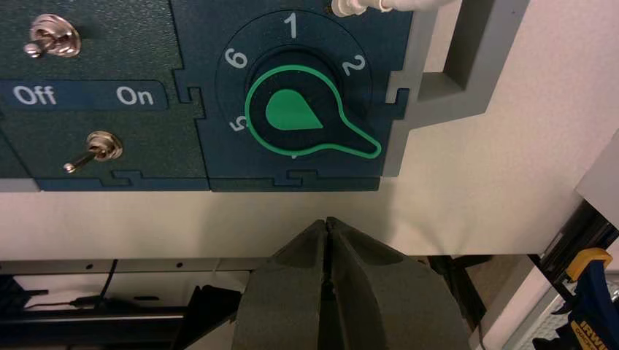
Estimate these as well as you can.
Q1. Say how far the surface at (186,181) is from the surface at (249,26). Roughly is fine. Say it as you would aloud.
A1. Nine centimetres.

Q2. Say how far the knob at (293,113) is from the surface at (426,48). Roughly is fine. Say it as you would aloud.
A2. Seven centimetres.

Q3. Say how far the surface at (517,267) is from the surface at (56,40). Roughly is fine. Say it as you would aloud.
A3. Sixty-eight centimetres.

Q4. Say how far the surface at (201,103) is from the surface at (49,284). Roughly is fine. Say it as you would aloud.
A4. Fifty-four centimetres.

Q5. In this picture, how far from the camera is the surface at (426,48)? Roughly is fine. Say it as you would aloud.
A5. Fourteen centimetres.

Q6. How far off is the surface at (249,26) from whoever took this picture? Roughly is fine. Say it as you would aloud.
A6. Thirteen centimetres.

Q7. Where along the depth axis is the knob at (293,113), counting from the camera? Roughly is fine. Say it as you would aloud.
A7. Thirteen centimetres.

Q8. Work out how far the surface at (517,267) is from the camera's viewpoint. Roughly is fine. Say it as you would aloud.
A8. Fifty-six centimetres.

